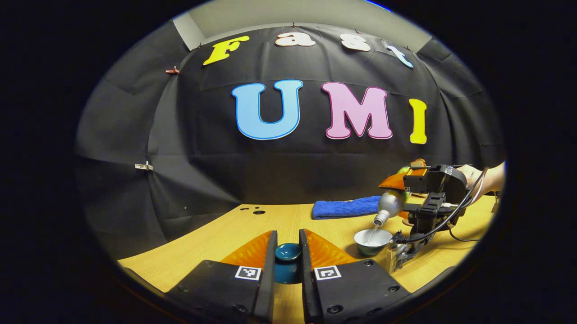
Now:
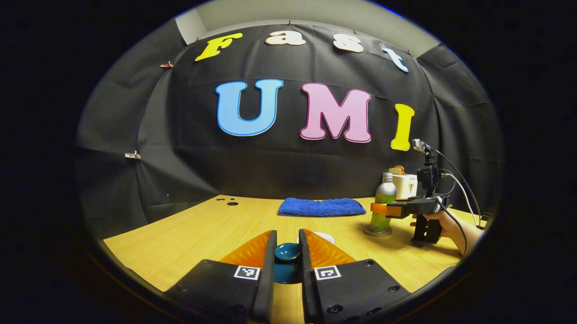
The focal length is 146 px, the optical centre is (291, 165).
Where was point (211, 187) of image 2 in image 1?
[232, 197]
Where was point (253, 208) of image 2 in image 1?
[282, 215]
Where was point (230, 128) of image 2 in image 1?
[251, 132]
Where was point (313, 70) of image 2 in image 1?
[329, 70]
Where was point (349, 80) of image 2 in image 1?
[364, 78]
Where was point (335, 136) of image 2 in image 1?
[360, 134]
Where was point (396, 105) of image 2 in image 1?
[410, 100]
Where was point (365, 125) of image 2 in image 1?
[385, 121]
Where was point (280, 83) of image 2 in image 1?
[299, 83]
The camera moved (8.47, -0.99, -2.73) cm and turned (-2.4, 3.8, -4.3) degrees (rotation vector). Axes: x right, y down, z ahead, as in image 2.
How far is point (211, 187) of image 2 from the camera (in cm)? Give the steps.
Same point in image 1: (232, 197)
Lens distortion: too large to triangulate
Depth ≈ 70.9 cm
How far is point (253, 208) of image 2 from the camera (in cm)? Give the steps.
Same point in image 1: (282, 215)
Lens distortion: too large to triangulate
Depth ≈ 60.5 cm
